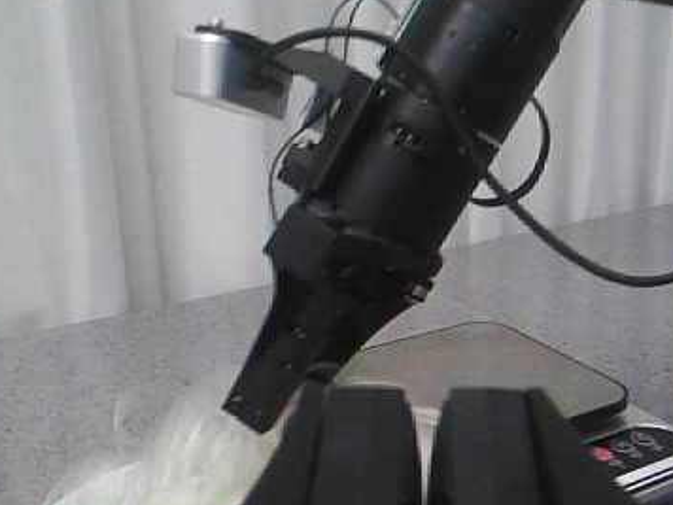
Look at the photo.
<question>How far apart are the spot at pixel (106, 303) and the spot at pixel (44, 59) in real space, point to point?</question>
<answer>197 mm</answer>
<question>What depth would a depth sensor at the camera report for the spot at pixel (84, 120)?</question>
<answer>723 mm</answer>
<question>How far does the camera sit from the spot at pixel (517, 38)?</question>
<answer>337 mm</answer>
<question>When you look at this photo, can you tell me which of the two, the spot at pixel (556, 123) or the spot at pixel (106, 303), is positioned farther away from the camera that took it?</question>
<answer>the spot at pixel (556, 123)</answer>
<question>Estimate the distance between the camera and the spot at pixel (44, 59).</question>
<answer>709 mm</answer>
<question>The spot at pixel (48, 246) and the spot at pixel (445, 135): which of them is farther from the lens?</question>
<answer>the spot at pixel (48, 246)</answer>
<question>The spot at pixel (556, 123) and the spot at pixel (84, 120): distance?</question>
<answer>495 mm</answer>
